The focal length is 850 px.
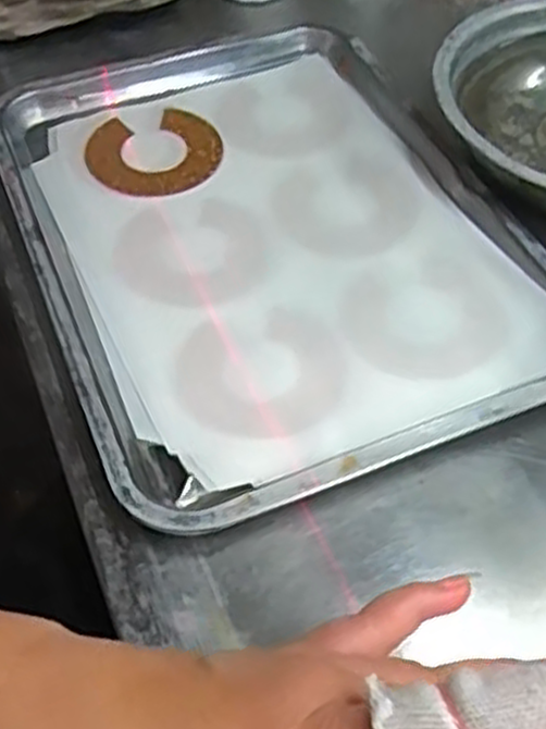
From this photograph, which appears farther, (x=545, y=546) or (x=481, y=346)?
(x=481, y=346)

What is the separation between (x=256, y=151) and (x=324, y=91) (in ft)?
0.249

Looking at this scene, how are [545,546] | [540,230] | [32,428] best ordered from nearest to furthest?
[545,546]
[540,230]
[32,428]

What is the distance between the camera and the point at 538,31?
1.820ft

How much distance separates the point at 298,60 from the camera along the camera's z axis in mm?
601

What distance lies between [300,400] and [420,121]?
9.03 inches

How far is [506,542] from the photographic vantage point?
0.378 meters

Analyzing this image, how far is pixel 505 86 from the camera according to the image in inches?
21.44

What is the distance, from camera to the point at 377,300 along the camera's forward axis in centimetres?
46.1

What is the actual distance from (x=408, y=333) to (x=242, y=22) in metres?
0.343

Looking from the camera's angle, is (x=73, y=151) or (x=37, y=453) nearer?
(x=73, y=151)

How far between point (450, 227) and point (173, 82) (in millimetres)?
222

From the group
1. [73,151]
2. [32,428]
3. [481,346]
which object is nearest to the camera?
[481,346]

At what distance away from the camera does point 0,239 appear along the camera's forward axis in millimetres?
489

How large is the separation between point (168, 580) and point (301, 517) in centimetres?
6.6

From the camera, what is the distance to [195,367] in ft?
1.417

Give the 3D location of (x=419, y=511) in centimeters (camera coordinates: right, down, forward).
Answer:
(6.7, 6.7, 38.7)

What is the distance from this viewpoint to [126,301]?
1.513ft

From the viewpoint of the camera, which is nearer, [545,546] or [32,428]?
[545,546]

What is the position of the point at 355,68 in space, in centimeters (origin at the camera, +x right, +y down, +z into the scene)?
(5.7, -20.5, 58.5)

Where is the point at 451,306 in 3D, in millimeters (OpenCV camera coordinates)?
(97, -31, 457)

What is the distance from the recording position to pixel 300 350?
1.432ft

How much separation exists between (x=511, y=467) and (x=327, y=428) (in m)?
0.089
